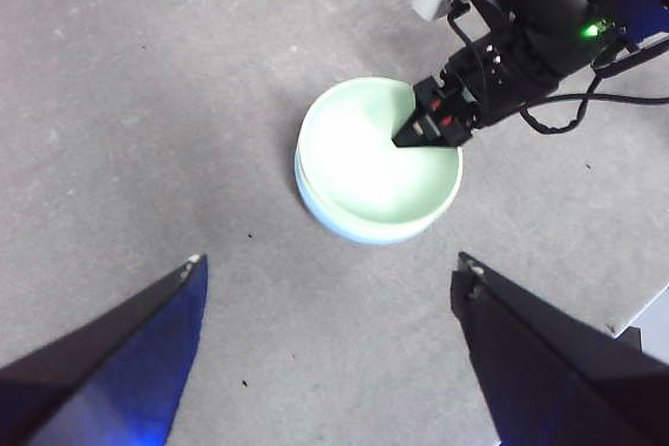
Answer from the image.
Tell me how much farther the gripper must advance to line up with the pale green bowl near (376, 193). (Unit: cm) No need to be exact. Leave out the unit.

31

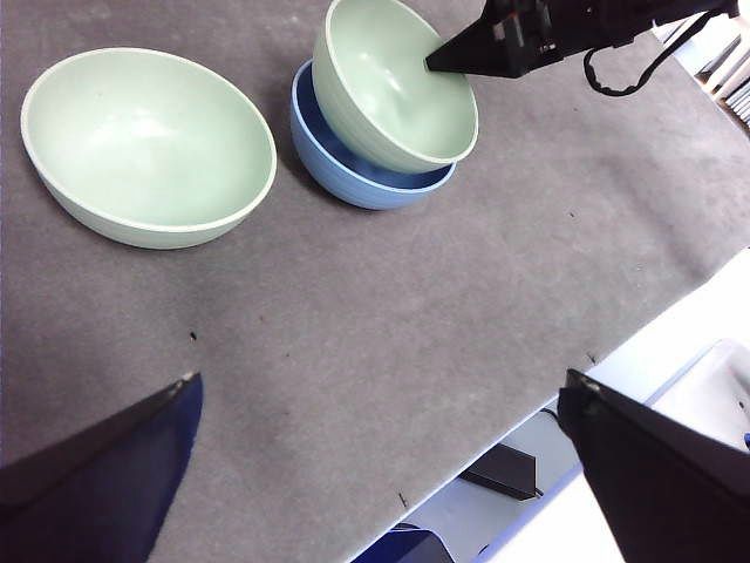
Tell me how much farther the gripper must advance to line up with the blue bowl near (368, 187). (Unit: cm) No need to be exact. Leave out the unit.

26

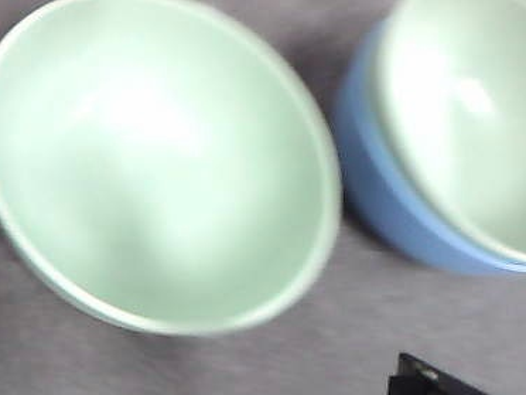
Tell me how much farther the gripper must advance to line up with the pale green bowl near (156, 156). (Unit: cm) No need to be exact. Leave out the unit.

18

